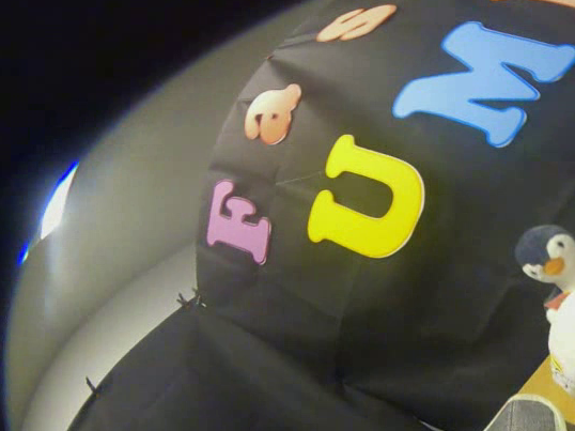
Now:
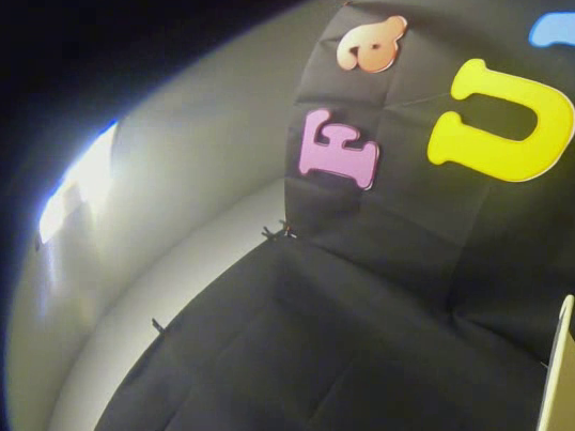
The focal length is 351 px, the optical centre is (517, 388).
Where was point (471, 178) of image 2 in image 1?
[343, 254]
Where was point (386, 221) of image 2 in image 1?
[278, 295]
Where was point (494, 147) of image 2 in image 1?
[359, 224]
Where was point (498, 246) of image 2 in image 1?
[370, 317]
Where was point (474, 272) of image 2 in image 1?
[353, 341]
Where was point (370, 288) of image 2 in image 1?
[268, 357]
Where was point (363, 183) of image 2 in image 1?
[259, 258]
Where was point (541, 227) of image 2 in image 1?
[403, 298]
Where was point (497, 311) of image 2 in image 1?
[378, 376]
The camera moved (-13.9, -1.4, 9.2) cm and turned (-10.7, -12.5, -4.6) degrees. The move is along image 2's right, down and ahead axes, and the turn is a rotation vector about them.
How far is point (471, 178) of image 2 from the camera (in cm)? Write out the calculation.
Match in image 1: (343, 254)
Lens distortion: too large to triangulate
Depth ≈ 66.2 cm
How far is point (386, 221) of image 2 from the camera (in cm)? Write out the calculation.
Match in image 1: (278, 295)
Lens distortion: too large to triangulate
Depth ≈ 84.2 cm
